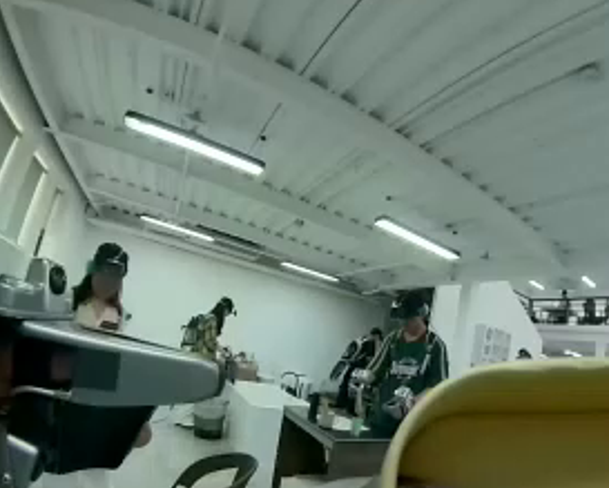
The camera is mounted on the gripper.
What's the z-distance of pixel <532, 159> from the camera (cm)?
214.0 centimetres
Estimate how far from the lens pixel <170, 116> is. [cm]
309.5 centimetres
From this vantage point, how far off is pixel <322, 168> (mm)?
3310 millimetres
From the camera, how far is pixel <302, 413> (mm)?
2077 millimetres
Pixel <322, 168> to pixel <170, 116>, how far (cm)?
145.1 centimetres
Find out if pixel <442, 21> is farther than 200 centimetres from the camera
no
